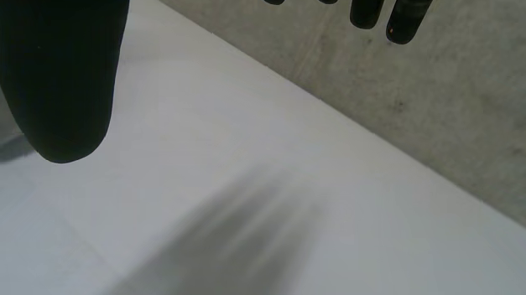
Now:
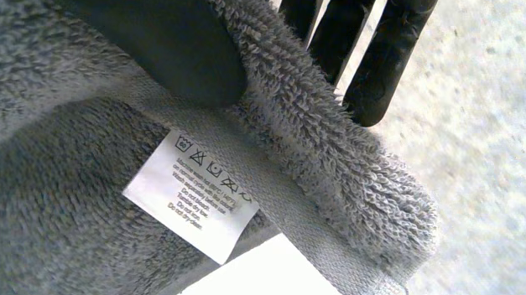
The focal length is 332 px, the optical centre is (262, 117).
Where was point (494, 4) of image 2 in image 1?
out of view
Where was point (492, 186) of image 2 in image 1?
out of view
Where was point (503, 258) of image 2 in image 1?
out of view
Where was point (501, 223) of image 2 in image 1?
out of view
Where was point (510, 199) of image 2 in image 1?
out of view
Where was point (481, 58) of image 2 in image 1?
out of view
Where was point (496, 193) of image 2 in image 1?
out of view
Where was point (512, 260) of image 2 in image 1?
out of view
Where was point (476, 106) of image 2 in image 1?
out of view
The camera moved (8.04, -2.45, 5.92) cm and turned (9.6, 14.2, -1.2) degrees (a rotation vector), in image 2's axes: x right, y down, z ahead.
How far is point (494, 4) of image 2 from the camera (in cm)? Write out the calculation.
Same point in image 1: out of view, so can't triangulate
Estimated depth ≈ 50.6 cm
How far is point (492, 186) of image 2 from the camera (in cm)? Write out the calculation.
Same point in image 1: out of view, so can't triangulate
Estimated depth ≈ 52.2 cm
